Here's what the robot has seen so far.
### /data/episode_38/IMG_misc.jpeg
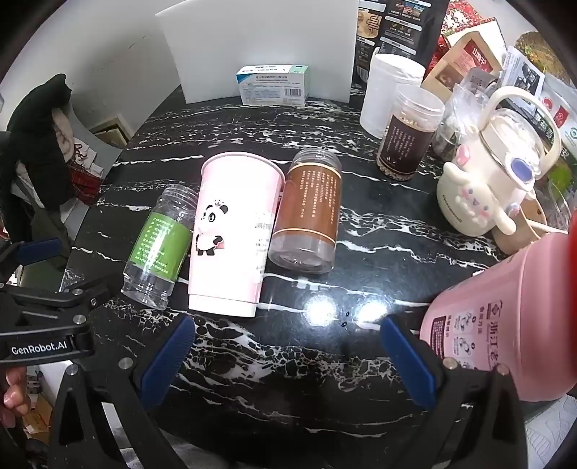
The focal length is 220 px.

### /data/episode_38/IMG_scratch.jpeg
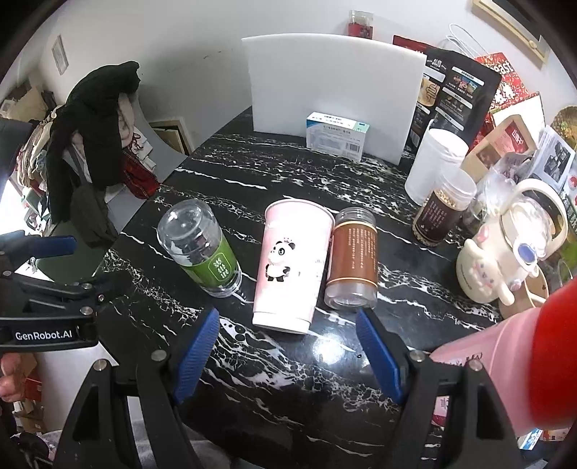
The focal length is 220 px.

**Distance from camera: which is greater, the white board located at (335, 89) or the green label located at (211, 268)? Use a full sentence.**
Of the white board located at (335, 89) and the green label located at (211, 268), the one sitting further away is the white board.

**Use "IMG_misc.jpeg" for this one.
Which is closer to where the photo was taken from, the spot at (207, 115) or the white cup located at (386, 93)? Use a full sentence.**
The nearer to the camera, of the spot at (207, 115) and the white cup located at (386, 93), is the white cup located at (386, 93).

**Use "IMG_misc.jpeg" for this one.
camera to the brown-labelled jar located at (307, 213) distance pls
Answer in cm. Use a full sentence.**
The distance between the camera and the brown-labelled jar located at (307, 213) comes out to 18.7 cm.

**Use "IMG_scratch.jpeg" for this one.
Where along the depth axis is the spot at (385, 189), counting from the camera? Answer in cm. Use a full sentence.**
The spot at (385, 189) appears at a camera distance of 37.7 cm.

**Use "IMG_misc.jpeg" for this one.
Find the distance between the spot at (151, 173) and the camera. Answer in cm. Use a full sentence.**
From where the picture was taken, the spot at (151, 173) is about 31.5 cm away.

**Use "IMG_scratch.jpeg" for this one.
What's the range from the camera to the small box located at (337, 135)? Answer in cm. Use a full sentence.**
The small box located at (337, 135) appears at a camera distance of 39.8 cm.

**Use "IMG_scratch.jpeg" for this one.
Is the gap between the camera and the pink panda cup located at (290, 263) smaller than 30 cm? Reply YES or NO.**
YES

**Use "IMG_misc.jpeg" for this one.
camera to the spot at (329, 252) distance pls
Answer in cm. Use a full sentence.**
The estimated depth of the spot at (329, 252) from the camera is 18.3 cm.

